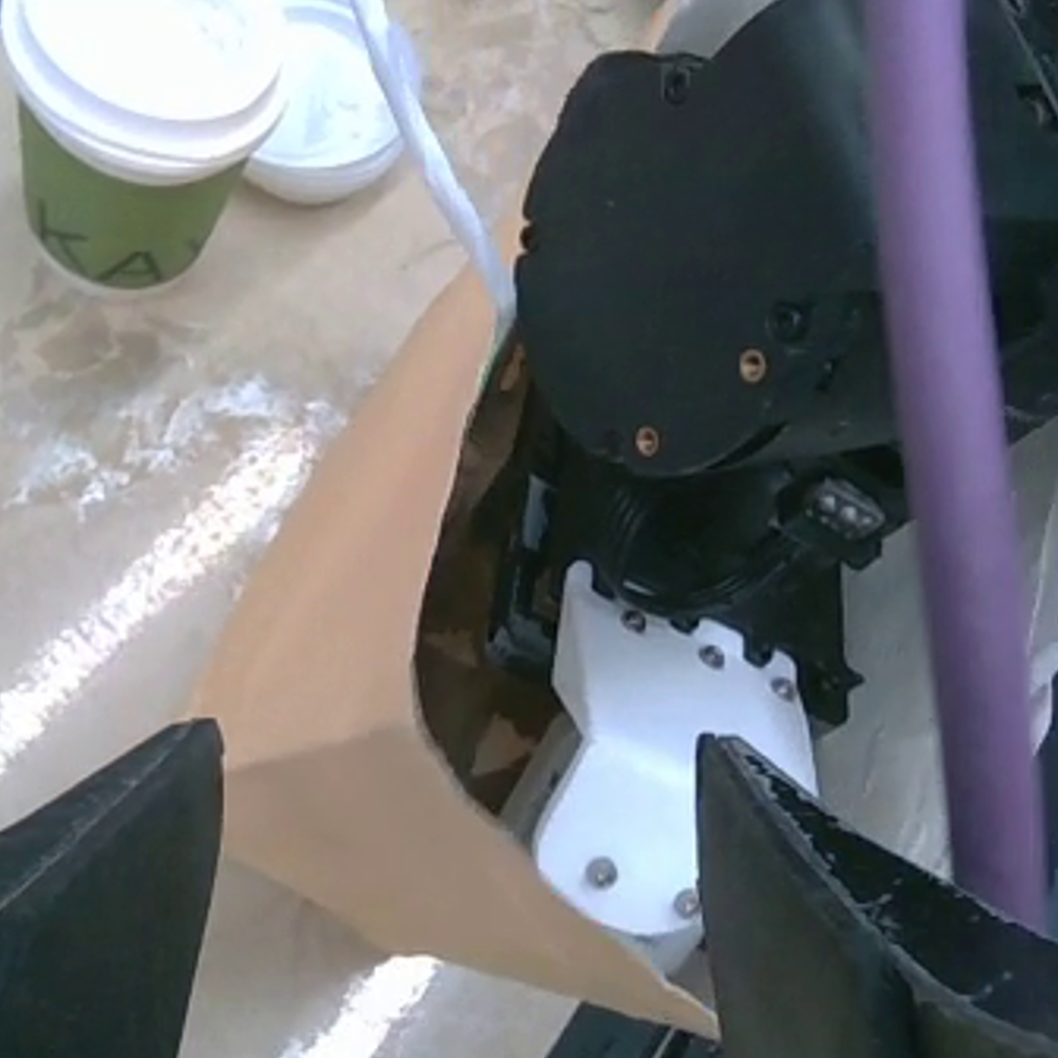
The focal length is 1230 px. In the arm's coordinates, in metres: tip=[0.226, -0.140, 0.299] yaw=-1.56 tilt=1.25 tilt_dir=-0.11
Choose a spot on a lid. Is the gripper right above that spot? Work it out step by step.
Lid: pixel (140, 20)
Where the gripper would land: (179, 940)
Offset right in the image ≈ -0.051 m
Offset up in the image ≈ 0.255 m
Image right, in the arm's axes = (cos(yaw), sin(yaw)) = (cos(-1.56), sin(-1.56)) = (0.011, -1.000)
Image up, in the arm's axes = (-sin(yaw), cos(yaw)) = (1.000, 0.011)
Move = offset right * image right + offset up * image up = -0.051 * (0.011, -1.000) + 0.255 * (1.000, 0.011) = (0.254, 0.054) m
Goal = tip + move = (0.226, -0.140) + (0.254, 0.054) = (0.480, -0.086) m
Distance to move = sqrt(0.254^2 + 0.054^2) = 0.260 m
Lined up (within 0.02 m)? 0.260 >= 0.02, so no
